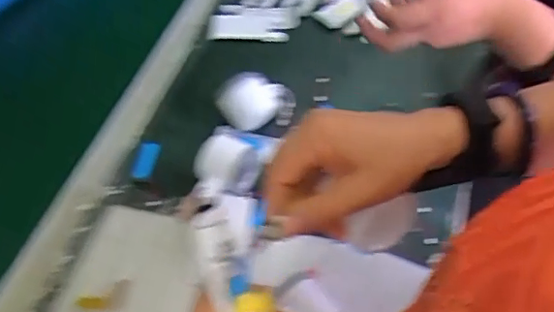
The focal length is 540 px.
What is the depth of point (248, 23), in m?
0.774
